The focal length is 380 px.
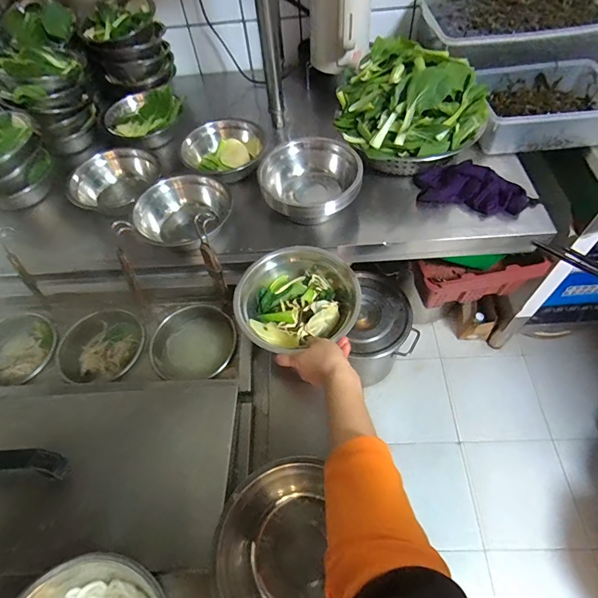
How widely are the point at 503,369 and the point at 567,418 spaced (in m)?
0.23

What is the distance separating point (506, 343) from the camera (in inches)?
53.69

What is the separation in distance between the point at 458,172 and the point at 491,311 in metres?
0.70

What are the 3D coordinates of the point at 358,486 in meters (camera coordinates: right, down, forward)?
(0.047, 0.146, 0.296)

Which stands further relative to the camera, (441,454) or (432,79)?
(441,454)

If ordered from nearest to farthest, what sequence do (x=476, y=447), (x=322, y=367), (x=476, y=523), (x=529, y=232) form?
(x=322, y=367)
(x=529, y=232)
(x=476, y=523)
(x=476, y=447)

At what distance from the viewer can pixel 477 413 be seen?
4.243ft

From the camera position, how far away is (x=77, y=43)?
2.994ft

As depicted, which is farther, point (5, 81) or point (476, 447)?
point (476, 447)

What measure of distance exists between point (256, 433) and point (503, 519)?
97.2cm

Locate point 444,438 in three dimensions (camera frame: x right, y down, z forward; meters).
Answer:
(0.476, 0.458, 1.240)

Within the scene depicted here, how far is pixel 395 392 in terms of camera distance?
1306mm

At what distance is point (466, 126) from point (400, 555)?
712 mm

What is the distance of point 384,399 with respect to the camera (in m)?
1.29

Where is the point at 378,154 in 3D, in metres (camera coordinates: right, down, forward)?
(0.151, -0.276, 0.721)

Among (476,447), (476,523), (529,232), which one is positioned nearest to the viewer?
(529,232)

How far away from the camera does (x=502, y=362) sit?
1342 mm

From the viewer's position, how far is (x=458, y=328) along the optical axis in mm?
1431

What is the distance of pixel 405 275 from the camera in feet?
3.96

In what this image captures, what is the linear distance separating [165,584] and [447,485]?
985mm

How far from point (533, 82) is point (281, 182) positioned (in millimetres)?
627

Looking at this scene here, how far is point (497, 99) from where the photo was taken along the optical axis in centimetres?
85.2

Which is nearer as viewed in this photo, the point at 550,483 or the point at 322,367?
the point at 322,367
